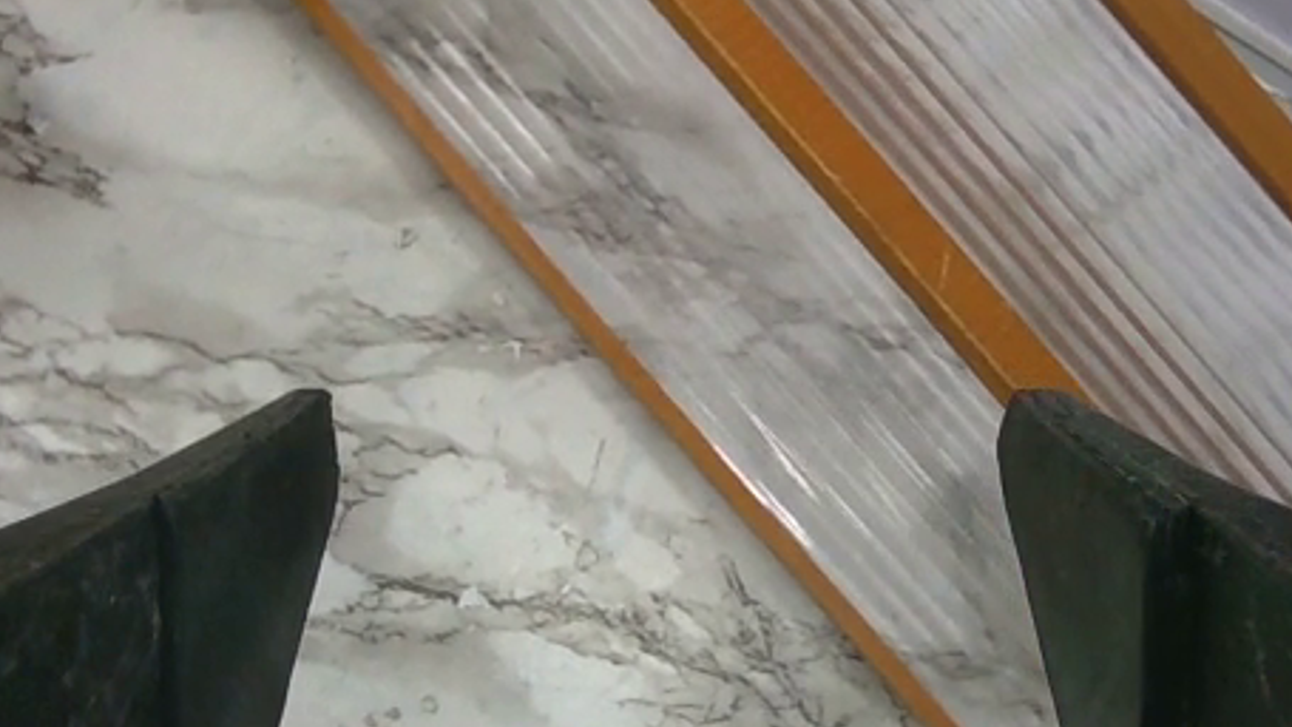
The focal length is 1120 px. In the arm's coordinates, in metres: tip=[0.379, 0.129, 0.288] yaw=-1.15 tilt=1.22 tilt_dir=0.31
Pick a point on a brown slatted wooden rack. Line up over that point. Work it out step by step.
Brown slatted wooden rack: at (745, 66)
Where the gripper would land: (473, 562)
Error right in the image ≈ 0.050 m
Error up in the image ≈ 0.116 m
Image right, in the arm's axes = (cos(yaw), sin(yaw)) = (cos(-1.15), sin(-1.15)) = (0.408, -0.913)
Image up, in the arm's axes = (-sin(yaw), cos(yaw)) = (0.913, 0.408)
Move = error right × image right + error up × image up = 0.050 × (0.408, -0.913) + 0.116 × (0.913, 0.408) = (0.126, 0.002) m
New position = tip + move = (0.379, 0.129) + (0.126, 0.002) = (0.505, 0.131) m
Distance to move = √(0.126² + 0.002²) = 0.126 m
Already lined up (within 0.02 m)? 0.126 ≥ 0.02, so no
